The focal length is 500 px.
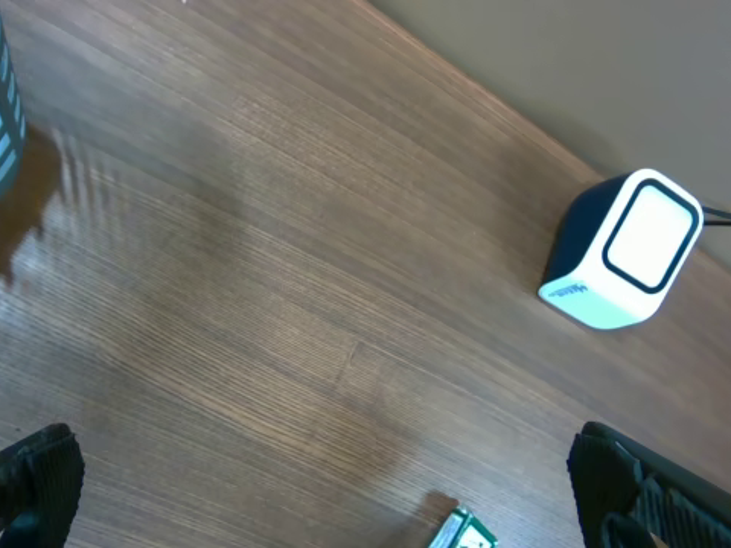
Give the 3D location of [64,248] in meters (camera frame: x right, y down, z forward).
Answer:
(-0.206, -0.017, 0.323)

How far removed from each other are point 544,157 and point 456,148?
10.1cm

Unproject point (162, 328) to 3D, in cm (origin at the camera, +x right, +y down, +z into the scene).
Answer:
(-14.4, 3.8, 33.8)

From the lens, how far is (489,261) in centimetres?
45.6

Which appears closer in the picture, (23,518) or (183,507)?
(23,518)

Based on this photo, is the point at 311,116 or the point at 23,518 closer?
the point at 23,518

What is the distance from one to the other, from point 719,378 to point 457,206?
0.346 m

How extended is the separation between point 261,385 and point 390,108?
265mm

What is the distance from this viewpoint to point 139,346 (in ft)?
1.084

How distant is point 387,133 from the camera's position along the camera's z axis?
1.440 ft

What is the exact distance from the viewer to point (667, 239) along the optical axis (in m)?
0.433

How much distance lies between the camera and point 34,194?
0.322 meters

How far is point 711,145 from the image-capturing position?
1.495ft

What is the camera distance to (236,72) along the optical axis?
1.297ft

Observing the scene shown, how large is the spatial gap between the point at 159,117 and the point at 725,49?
16.61 inches

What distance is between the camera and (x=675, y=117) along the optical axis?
0.446 m

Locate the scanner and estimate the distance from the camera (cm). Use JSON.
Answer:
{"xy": [625, 250], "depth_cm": 42.3}

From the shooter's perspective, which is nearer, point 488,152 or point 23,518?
point 23,518
